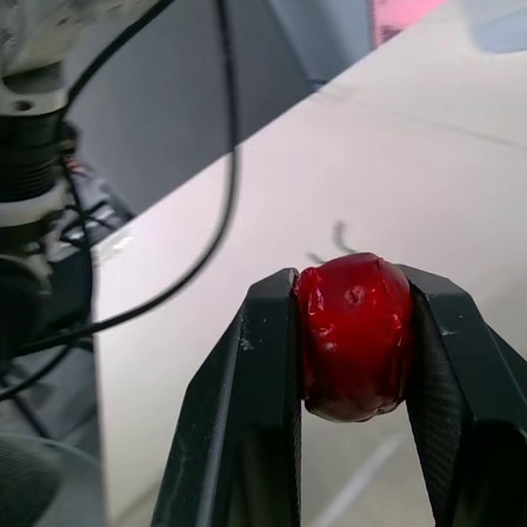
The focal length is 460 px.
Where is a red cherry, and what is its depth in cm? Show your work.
Pixel: (354, 298)
Edges: (351, 256), (363, 420)
Span in the image = √((363 - 351)² + (420 - 256)²) = 164 px
Physical span ≈ 2.9 cm
Distance = focal length · physical span / span in the image = 460 · 2.9 / 164 = 8.1 cm
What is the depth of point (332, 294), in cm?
7.8
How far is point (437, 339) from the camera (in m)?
0.07
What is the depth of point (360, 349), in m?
0.07
